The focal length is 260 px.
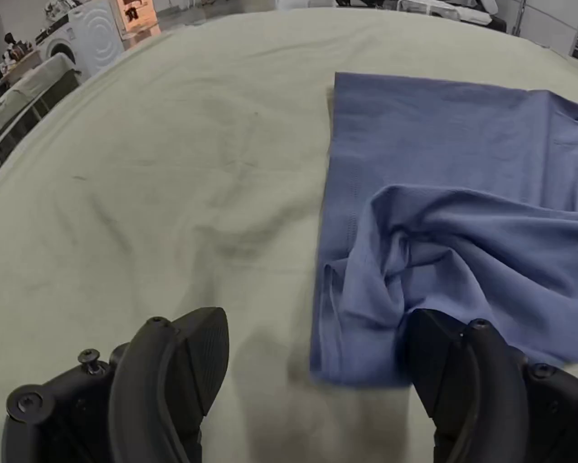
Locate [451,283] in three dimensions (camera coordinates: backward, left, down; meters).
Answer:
(-0.117, -0.085, 0.030)

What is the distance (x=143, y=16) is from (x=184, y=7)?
1347 mm

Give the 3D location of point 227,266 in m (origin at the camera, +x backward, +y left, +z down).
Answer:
(-0.145, 0.035, 0.020)

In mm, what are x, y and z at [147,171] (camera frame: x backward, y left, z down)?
(-204, 127, -49)

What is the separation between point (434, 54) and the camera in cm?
30.1

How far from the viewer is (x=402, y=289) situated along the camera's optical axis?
0.122 m

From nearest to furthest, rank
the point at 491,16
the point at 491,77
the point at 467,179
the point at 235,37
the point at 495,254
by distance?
the point at 495,254
the point at 467,179
the point at 491,77
the point at 235,37
the point at 491,16

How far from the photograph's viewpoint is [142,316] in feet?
0.434

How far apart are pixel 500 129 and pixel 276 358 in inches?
10.11

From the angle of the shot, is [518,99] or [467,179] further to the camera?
[518,99]

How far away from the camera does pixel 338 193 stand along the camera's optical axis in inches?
6.31

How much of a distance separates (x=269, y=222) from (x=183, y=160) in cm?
10.5

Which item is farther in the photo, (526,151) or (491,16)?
(491,16)

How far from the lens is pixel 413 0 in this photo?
844 mm

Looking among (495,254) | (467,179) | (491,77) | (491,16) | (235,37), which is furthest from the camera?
(491,16)

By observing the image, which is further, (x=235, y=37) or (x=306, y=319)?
(x=235, y=37)

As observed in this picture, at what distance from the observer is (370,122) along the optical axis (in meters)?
0.191

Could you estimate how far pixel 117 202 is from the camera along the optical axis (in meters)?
0.187

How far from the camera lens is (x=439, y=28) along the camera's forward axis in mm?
417

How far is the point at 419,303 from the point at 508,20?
400.3 centimetres

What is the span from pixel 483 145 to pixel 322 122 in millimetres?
143

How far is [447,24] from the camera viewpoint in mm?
460

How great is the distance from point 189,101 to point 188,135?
0.259 ft
